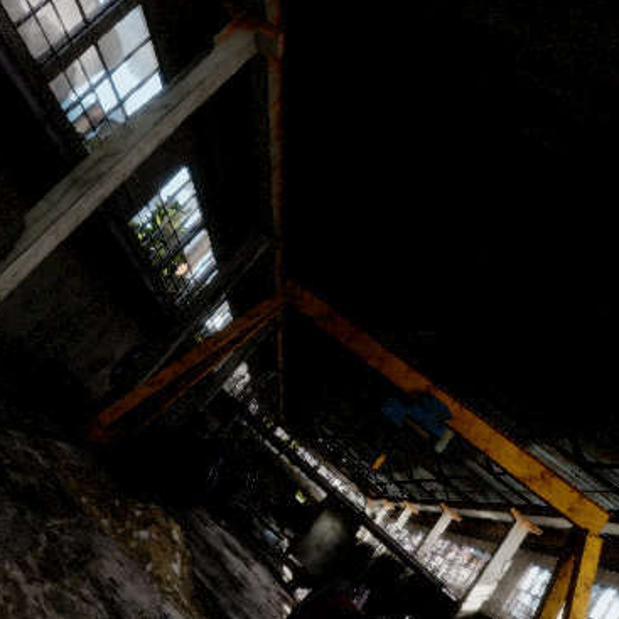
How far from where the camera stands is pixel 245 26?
8.46 meters

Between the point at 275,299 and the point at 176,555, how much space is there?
284 inches

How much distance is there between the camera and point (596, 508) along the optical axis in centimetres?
1435

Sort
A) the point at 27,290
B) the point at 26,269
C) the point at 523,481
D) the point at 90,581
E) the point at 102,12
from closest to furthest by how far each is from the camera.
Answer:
the point at 90,581 < the point at 26,269 < the point at 102,12 < the point at 27,290 < the point at 523,481

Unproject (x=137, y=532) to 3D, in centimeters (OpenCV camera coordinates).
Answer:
(-307, 387, 944)

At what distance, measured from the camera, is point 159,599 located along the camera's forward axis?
8423 millimetres

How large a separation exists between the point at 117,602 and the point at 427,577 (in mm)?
21325

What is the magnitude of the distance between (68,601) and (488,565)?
19632 millimetres

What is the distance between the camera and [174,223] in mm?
32624

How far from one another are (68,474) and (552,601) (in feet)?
37.0

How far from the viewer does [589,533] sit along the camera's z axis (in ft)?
45.3

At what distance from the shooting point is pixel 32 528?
6636 millimetres

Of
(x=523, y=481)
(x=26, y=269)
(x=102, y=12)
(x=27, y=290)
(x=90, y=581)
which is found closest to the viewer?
(x=90, y=581)

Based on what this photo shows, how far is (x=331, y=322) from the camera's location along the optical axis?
15.4 metres

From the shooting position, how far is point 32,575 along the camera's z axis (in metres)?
5.69

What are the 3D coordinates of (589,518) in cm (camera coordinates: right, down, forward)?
(626, 473, 1427)

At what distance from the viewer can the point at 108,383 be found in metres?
21.0

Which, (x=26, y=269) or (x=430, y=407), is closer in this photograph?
(x=26, y=269)

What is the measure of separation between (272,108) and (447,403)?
871 centimetres

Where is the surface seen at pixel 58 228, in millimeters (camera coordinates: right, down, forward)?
(-3707, -1194, 7361)

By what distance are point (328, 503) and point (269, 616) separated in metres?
3.58

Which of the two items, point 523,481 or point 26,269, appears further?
point 523,481
